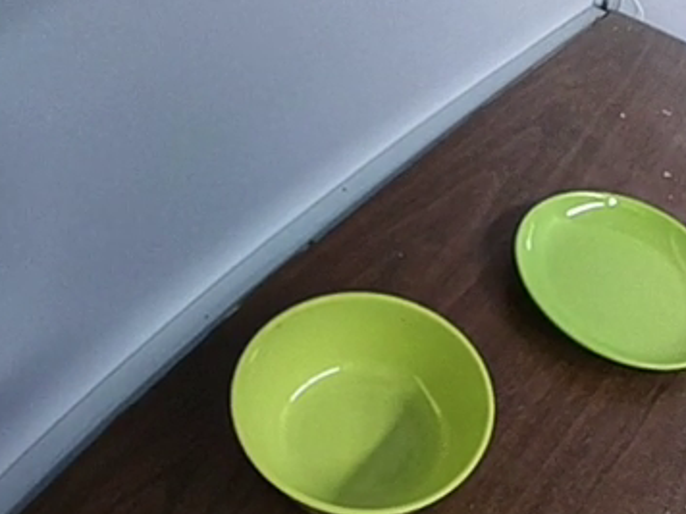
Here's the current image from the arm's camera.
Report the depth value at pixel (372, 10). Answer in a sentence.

The camera is separated from pixel (372, 10) by 40.2 centimeters.

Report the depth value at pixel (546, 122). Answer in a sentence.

The camera is separated from pixel (546, 122) by 52.9 centimeters.

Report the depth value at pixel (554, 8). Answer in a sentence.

The camera is separated from pixel (554, 8) by 65.9 centimeters.

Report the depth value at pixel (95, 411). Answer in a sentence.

The camera is separated from pixel (95, 411) by 32.4 centimeters.

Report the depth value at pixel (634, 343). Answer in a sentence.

The camera is separated from pixel (634, 343) by 35.3 centimeters.

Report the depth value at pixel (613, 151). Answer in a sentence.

The camera is separated from pixel (613, 151) by 50.8 centimeters.

